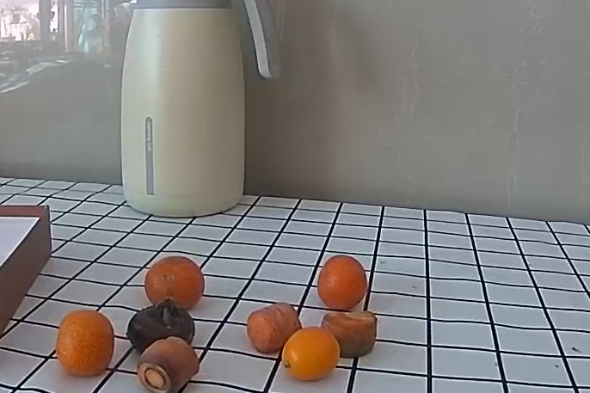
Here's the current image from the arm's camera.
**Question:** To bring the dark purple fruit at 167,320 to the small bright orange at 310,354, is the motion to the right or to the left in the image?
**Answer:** right

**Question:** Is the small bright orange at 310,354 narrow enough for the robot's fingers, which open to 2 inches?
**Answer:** yes

